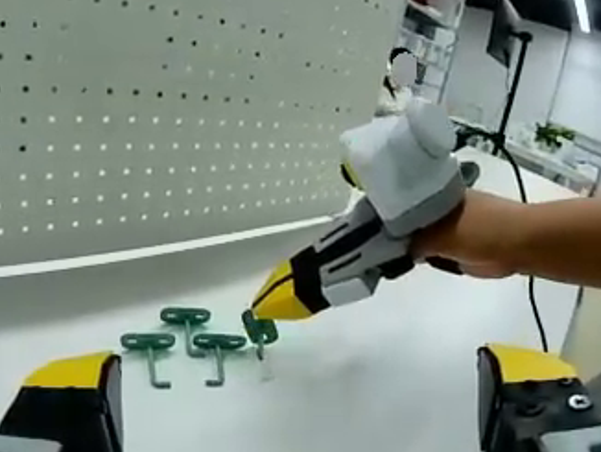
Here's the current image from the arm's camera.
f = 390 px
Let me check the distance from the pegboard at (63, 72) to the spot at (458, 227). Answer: 324 mm.
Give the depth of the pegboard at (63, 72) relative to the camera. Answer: 257 mm.
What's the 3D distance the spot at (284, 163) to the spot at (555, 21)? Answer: 6107 mm.
